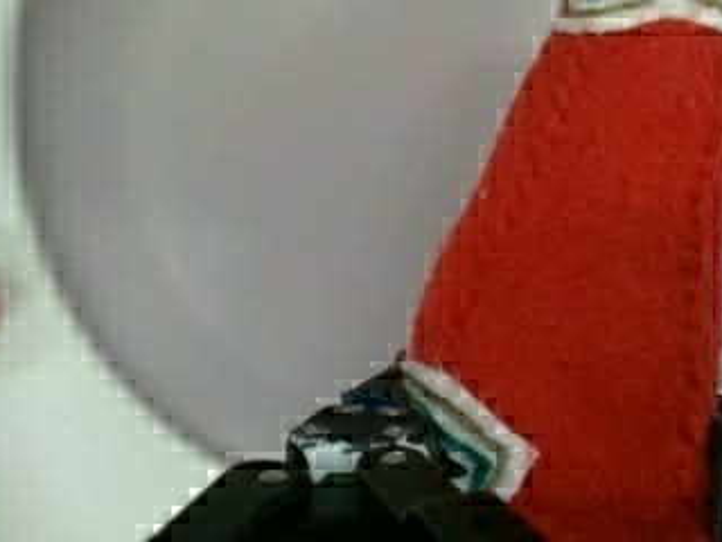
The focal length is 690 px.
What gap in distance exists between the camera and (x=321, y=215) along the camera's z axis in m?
0.222

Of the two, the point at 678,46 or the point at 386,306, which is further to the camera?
the point at 386,306

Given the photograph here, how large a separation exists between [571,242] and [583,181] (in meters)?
0.014

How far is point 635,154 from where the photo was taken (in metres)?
0.146

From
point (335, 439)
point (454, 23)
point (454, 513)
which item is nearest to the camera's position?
point (454, 513)

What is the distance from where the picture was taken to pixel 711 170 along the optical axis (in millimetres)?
143

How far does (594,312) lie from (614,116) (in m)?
0.044

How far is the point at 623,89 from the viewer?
0.150 metres

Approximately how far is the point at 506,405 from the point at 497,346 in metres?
0.012

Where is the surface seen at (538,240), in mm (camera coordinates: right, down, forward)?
(37, -6, 145)

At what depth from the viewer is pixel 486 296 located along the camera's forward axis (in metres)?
0.145

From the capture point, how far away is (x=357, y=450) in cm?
11.4

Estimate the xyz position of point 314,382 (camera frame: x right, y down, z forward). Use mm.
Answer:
(-14, 35, 220)

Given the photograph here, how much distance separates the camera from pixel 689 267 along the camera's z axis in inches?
5.44

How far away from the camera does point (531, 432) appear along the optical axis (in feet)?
0.442

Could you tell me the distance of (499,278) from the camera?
0.477ft

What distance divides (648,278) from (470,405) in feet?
0.145

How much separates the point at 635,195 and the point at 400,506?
0.282ft

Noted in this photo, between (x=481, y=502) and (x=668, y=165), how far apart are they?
0.297ft

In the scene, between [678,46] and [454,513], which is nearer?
[454,513]

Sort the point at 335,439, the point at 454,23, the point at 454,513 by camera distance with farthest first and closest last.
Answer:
the point at 454,23 → the point at 335,439 → the point at 454,513

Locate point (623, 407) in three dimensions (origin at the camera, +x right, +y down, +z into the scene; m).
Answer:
(0.051, 0.026, 0.133)
